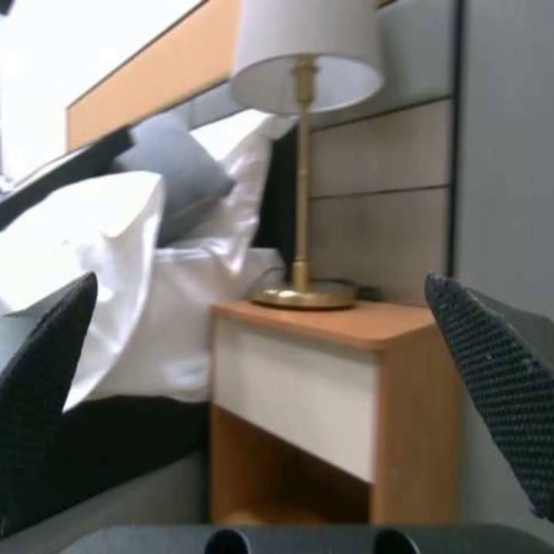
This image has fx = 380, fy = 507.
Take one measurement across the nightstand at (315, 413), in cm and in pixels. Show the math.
Physical size ~ 51.9 cm
Edge pixels: (211, 413), (459, 413)
Size in pixels = 459 - 211 = 248 px
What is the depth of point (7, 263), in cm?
51.7
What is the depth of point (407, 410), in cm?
59.7
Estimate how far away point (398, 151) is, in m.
0.82
